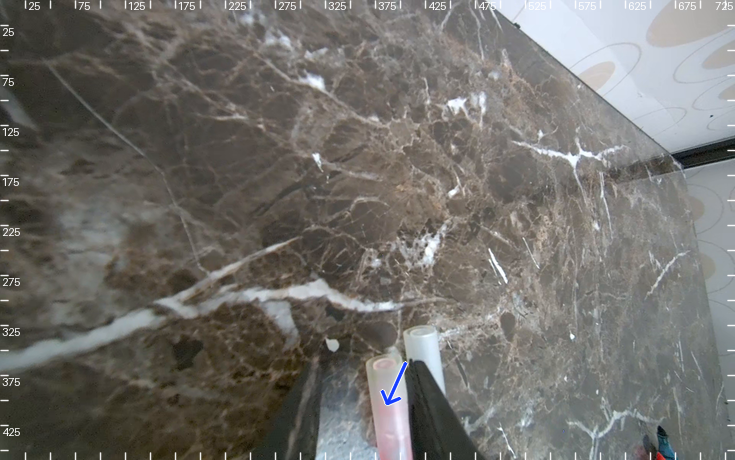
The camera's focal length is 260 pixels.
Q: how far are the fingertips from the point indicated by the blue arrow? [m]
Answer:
0.020 meters
